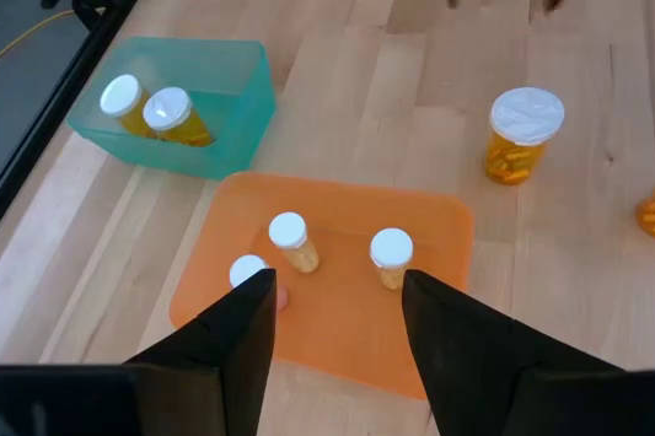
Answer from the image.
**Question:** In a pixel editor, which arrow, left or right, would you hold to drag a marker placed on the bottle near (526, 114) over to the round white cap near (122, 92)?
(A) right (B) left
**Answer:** B

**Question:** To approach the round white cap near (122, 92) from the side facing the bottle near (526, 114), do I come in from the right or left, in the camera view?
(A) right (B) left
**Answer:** A

